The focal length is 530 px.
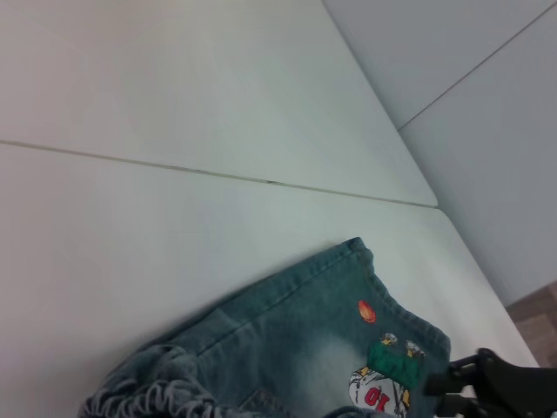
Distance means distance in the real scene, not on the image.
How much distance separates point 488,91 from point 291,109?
1.257 ft

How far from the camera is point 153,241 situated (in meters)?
0.437

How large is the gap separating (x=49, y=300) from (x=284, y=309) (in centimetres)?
20.7

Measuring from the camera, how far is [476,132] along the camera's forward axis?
93.5cm

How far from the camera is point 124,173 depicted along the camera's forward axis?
46.0cm

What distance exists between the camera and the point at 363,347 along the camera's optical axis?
0.532m

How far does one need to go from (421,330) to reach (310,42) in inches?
23.51

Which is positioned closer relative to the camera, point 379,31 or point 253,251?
point 253,251

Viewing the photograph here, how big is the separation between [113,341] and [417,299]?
1.455 ft

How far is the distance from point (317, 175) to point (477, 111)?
40.1 cm

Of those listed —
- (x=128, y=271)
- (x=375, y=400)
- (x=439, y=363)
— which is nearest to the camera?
(x=128, y=271)

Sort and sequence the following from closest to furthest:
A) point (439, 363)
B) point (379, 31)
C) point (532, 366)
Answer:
point (439, 363) < point (532, 366) < point (379, 31)

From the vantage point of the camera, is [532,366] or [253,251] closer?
[253,251]

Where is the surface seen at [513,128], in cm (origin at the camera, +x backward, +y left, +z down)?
(-89.2, -40.1, -13.9)

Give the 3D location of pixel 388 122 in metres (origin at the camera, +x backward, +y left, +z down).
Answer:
(-1.028, -0.224, -0.173)

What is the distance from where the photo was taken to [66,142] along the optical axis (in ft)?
1.431

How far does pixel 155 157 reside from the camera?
500 mm

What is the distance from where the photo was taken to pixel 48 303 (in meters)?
0.345

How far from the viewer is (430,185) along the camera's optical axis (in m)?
0.991

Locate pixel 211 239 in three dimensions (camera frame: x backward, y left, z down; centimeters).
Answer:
(-48.5, 5.6, 2.6)

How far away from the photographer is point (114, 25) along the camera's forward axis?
0.580 metres

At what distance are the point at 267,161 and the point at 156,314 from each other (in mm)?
287

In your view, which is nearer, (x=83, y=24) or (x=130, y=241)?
(x=130, y=241)
